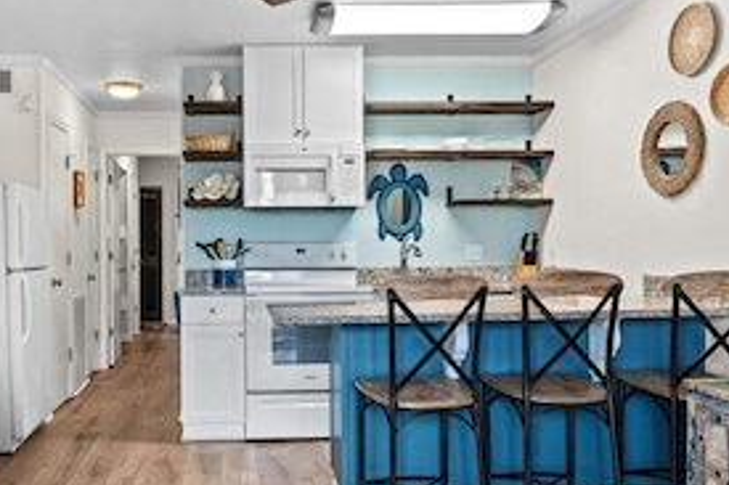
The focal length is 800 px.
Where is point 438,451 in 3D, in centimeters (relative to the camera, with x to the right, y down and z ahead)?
(31, 93, 360)

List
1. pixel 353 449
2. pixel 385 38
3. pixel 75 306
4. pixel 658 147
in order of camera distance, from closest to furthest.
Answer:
pixel 353 449 < pixel 658 147 < pixel 385 38 < pixel 75 306

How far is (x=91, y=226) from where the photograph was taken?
7.29 metres

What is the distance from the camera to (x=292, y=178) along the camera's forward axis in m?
5.37

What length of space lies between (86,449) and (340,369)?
1.96 meters

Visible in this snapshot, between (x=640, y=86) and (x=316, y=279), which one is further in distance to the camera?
(x=316, y=279)

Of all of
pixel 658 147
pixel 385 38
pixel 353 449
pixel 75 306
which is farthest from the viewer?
pixel 75 306

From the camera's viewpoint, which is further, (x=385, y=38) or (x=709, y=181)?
(x=385, y=38)

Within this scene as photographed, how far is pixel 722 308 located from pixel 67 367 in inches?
179

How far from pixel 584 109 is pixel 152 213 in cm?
742

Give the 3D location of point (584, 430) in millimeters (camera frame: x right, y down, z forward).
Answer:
(955, 840, 3703)

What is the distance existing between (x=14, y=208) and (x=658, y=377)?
345 centimetres

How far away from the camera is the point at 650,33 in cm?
443

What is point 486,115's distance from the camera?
593 centimetres

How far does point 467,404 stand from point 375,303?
0.62m

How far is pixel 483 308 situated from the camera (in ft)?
10.6

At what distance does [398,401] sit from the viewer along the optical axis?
10.3 ft

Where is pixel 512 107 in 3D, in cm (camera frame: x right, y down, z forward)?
(98, -92, 569)

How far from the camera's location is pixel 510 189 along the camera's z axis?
5827 mm

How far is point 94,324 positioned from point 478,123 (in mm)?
3946

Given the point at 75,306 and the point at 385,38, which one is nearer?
the point at 385,38

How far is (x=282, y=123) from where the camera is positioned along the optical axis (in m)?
5.29

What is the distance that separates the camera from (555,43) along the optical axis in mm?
5575
